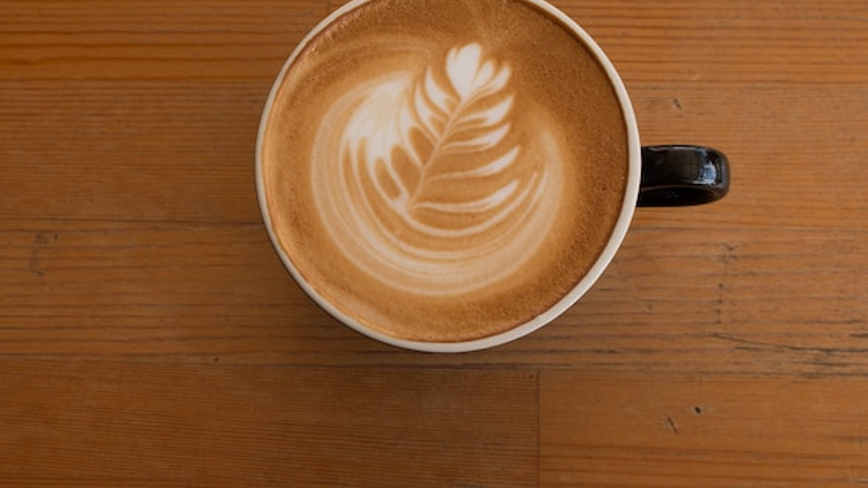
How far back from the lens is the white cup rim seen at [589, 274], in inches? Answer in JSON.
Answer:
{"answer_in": 13.7}
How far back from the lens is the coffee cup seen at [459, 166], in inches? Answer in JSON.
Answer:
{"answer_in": 14.1}
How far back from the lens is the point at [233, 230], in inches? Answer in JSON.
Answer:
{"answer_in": 15.9}
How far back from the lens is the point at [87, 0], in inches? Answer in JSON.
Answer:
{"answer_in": 16.5}
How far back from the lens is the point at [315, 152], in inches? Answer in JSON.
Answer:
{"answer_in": 14.1}
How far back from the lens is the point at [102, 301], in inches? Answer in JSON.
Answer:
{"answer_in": 15.9}
